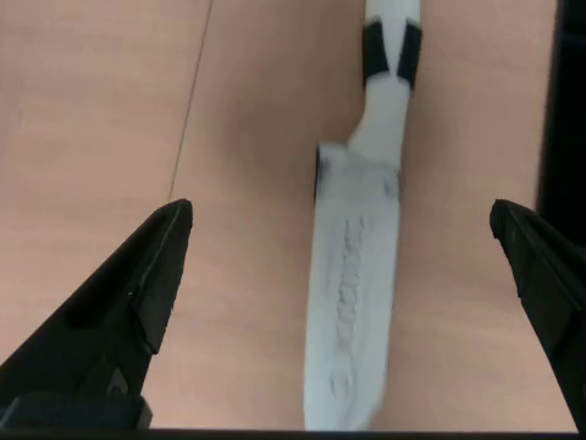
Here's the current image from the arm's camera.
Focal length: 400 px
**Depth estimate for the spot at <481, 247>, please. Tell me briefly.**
Depth: 22.3 cm.

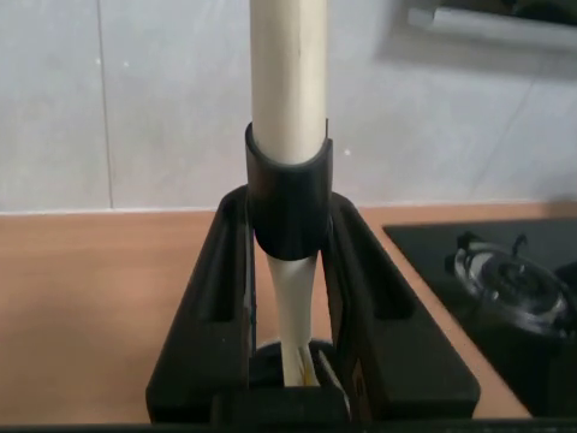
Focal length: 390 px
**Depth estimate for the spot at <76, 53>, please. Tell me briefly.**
Depth: 53.2 cm.

